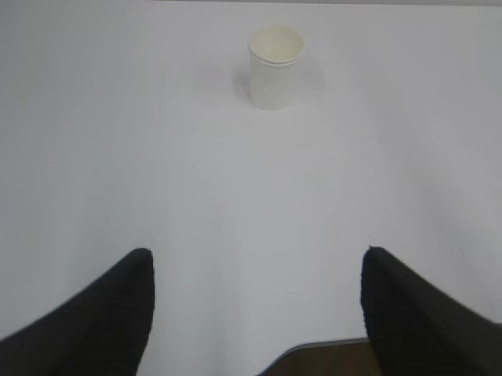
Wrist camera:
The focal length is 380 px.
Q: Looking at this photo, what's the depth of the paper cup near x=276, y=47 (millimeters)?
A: 502 mm
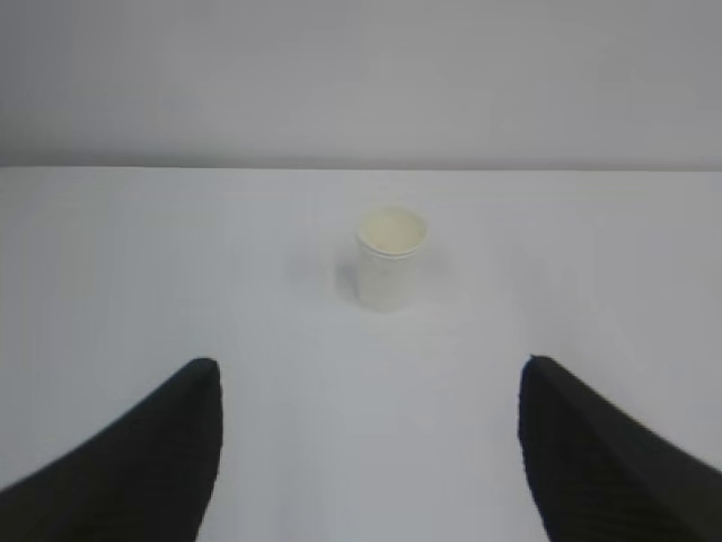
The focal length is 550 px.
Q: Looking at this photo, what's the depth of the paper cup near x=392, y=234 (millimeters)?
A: 556 mm
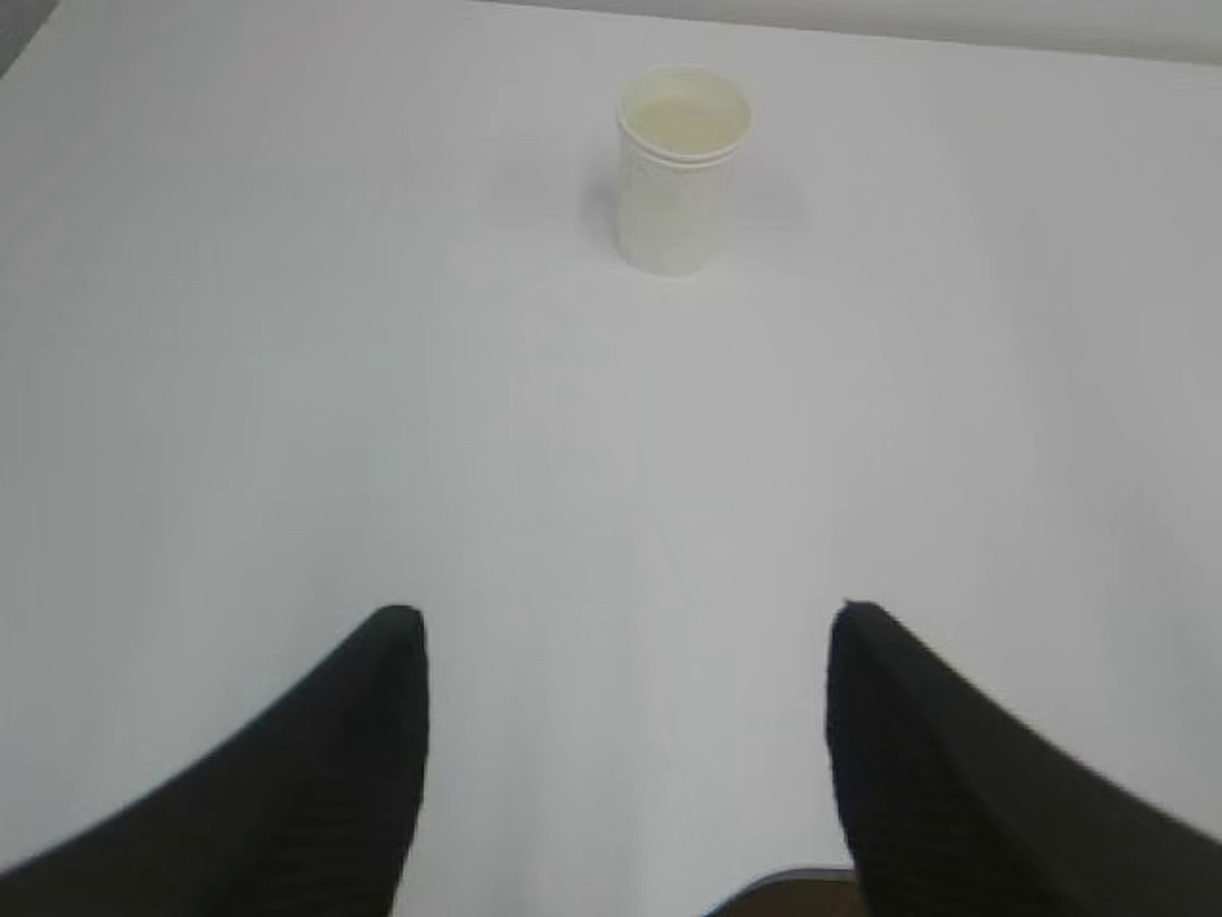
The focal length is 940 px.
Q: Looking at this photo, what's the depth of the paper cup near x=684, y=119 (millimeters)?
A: 482 mm
